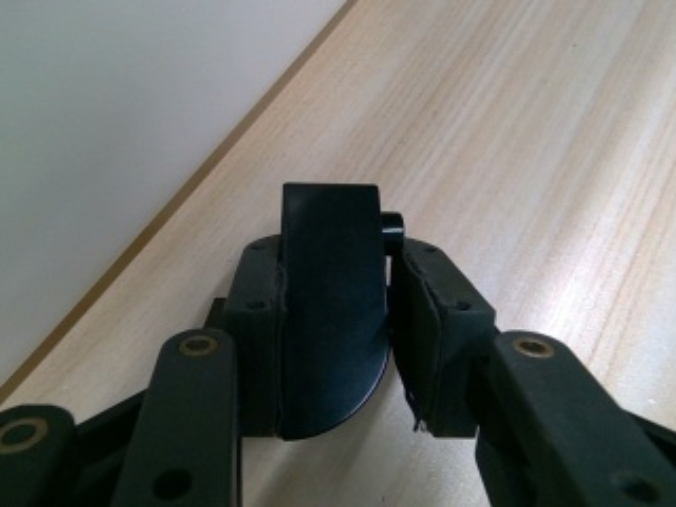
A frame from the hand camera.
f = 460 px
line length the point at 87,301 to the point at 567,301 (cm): 12.1
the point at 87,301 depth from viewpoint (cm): 10.8
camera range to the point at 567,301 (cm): 12.2
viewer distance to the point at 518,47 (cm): 15.1
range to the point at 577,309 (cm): 12.1
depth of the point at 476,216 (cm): 12.8
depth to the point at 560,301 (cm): 12.2
